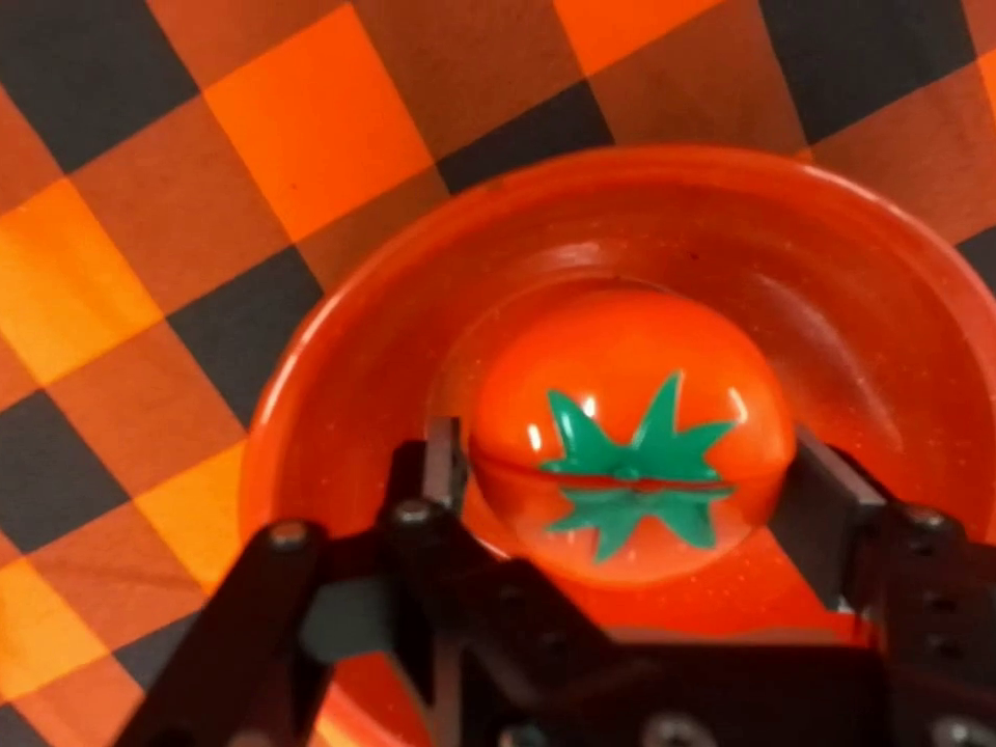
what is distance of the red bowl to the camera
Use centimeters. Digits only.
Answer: 14.2
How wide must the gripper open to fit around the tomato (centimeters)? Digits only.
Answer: 6.0
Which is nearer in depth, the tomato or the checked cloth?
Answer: tomato
